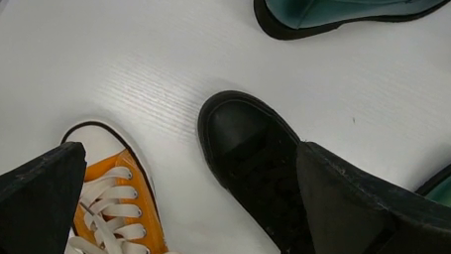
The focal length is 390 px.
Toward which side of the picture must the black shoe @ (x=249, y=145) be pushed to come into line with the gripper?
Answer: Left.
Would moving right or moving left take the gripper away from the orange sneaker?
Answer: Right.
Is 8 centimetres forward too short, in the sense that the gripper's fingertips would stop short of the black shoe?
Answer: Yes.
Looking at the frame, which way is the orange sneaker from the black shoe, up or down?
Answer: Down.
